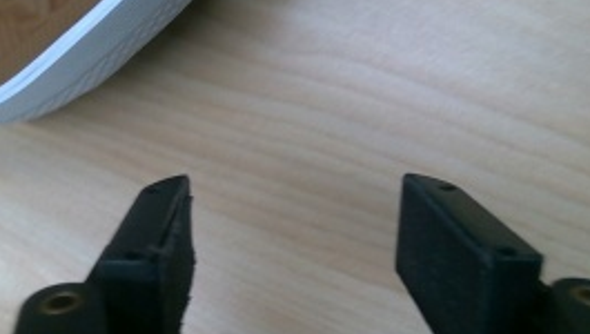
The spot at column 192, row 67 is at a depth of eighteen centimetres.
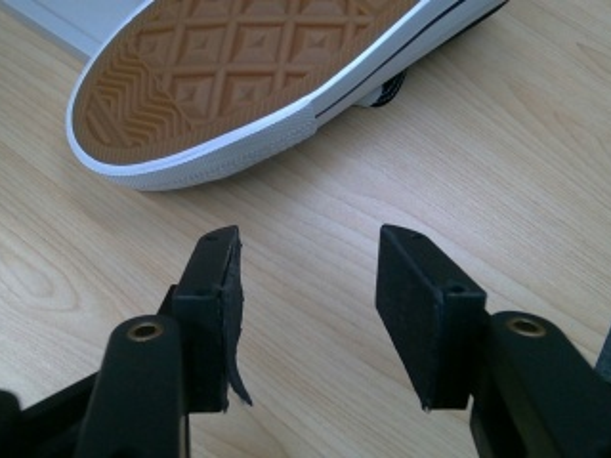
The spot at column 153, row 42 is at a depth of seventeen centimetres.
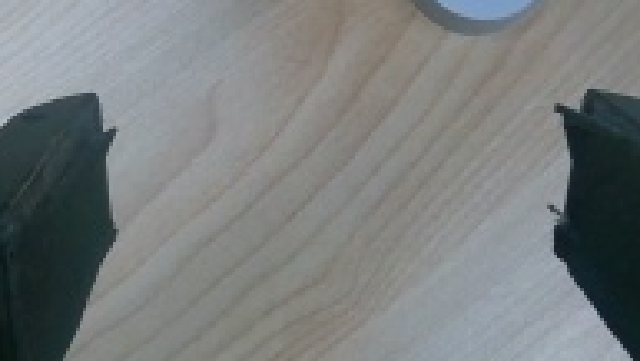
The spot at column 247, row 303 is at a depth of twenty-one centimetres.
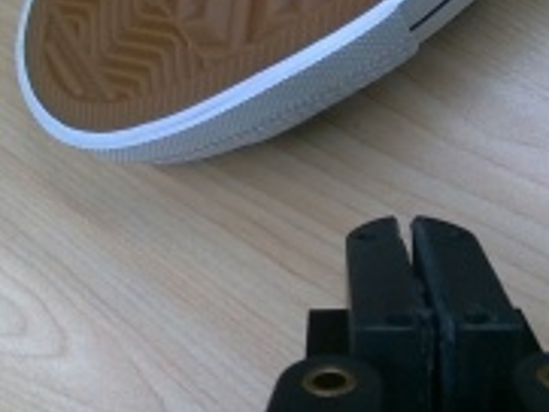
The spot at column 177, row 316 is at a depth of twenty centimetres.
